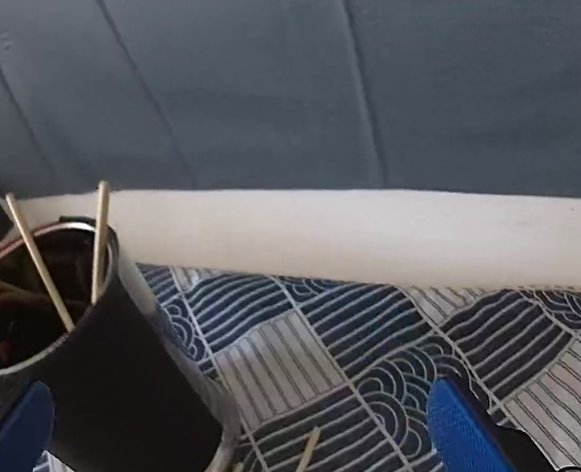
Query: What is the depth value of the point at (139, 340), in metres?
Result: I'd estimate 0.211 metres.
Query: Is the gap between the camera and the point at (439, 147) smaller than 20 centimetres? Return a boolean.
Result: False
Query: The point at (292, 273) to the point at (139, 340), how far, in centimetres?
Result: About 21.1 centimetres.
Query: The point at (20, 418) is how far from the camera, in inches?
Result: 3.4 inches, roughly.
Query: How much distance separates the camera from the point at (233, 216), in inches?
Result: That's 18.9 inches.
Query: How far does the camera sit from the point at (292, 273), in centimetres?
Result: About 40.9 centimetres from the camera.
